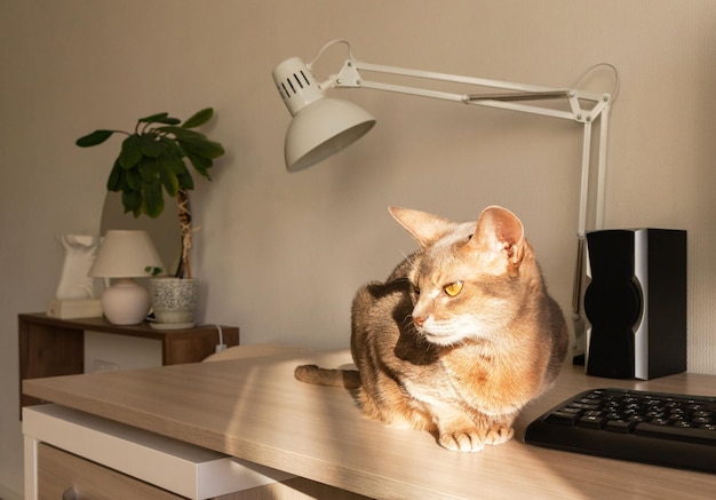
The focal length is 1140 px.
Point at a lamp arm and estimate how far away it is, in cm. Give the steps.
Location: (477, 100)
Endpoints: (331, 77), (605, 106)
Span in the image = √((605 − 331)² + (106 − 77)²) = 276 px
Actual span ≈ 46.1 cm
Distance = focal length × actual span / span in the image = 1140 × 46.1 / 276 = 190.4 cm
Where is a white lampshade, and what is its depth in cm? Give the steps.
Location: (316, 117)
Endpoints: (283, 62), (335, 151)
Span in the image = √((335 − 283)² + (151 − 62)²) = 103 px
Actual span ≈ 17.0 cm
Distance = focal length × actual span / span in the image = 1140 × 17.0 / 103 = 188.2 cm
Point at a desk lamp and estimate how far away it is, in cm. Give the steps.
Location: (353, 122)
Endpoints: (276, 84), (605, 159)
Span in the image = √((605 − 276)² + (159 − 84)²) = 337 px
Actual span ≈ 55.7 cm
Distance = focal length × actual span / span in the image = 1140 × 55.7 / 337 = 188.4 cm
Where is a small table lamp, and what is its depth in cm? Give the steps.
Location: (125, 268)
Endpoints: (122, 324), (127, 231)
Span in the image = √((127 − 122)² + (324 − 231)²) = 93 px
Actual span ≈ 22.3 cm
Distance = focal length × actual span / span in the image = 1140 × 22.3 / 93 = 273.4 cm
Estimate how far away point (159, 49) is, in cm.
296.0
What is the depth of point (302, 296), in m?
2.491
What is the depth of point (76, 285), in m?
3.072
